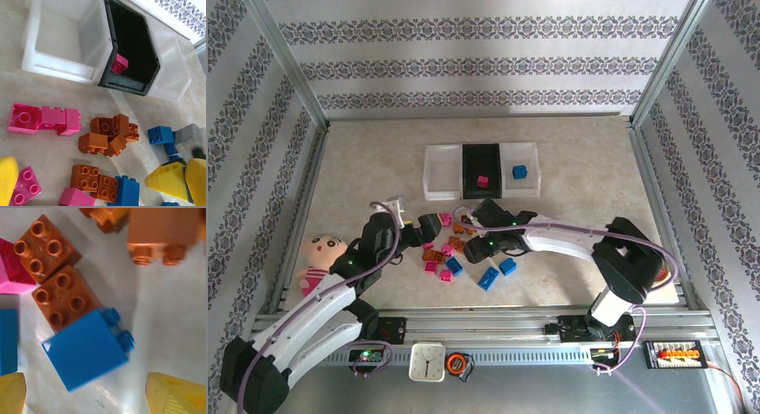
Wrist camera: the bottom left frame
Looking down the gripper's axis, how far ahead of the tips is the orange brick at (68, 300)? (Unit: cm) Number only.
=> 3.7
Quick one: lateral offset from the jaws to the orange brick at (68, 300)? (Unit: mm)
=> 11 left
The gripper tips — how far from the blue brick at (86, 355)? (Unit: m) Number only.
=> 0.014
